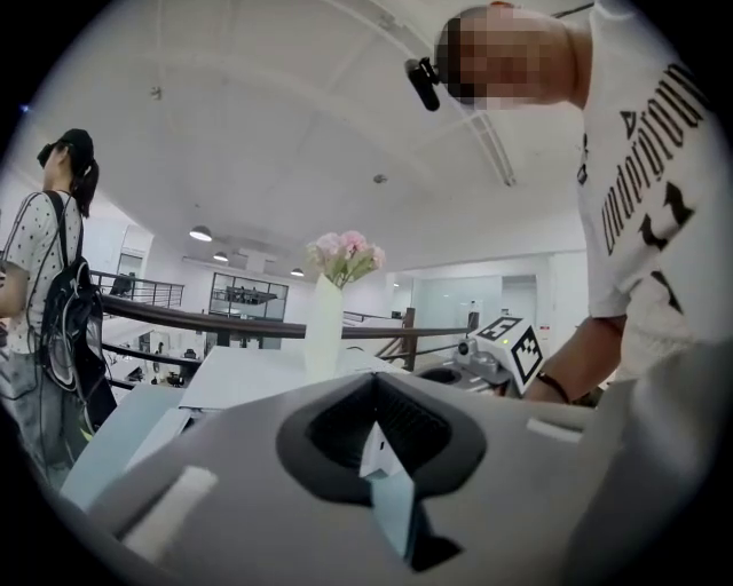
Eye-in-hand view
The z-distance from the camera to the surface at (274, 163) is 246 cm.
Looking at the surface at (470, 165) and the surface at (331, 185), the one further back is the surface at (331, 185).
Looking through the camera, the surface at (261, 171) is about 262 cm away.
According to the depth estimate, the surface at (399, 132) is 179 cm from the camera.
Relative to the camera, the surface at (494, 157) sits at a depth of 174 cm.
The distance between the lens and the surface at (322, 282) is 33 cm.
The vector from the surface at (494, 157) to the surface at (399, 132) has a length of 137 cm.
